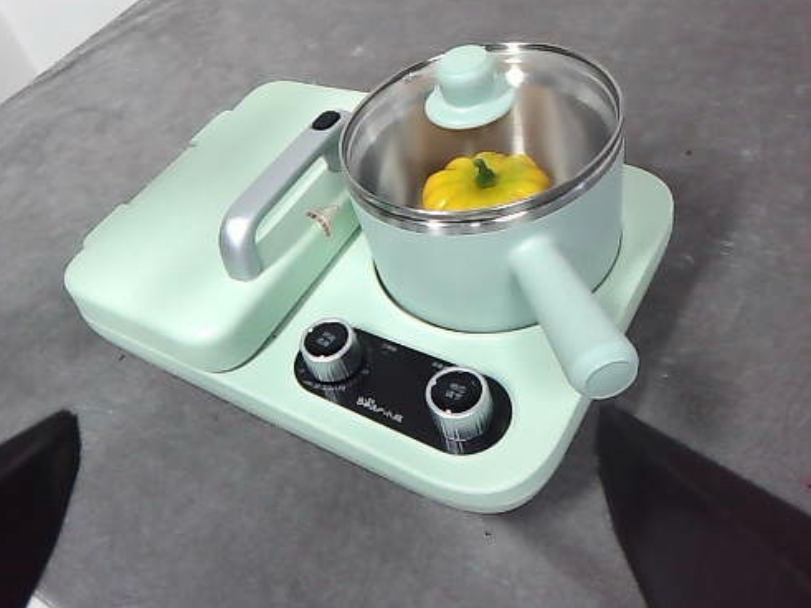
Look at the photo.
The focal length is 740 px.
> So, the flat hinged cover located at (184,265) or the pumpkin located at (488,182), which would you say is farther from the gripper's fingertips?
the flat hinged cover
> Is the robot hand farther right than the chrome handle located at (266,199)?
yes
